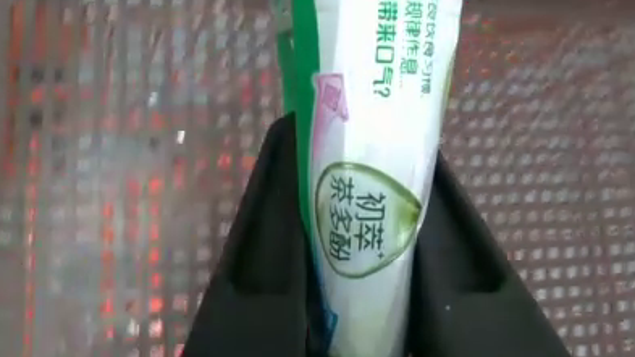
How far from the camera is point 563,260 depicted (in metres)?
0.298

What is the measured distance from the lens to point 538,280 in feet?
0.958

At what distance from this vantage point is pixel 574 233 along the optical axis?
0.986 feet

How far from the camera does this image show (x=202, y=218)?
0.250 metres

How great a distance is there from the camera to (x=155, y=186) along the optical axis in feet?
0.810

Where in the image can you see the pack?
(378, 5)

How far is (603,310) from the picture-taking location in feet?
0.994

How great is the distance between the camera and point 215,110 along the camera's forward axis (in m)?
0.254

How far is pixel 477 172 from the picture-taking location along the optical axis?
0.289 meters

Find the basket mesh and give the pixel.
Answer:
(88, 183)
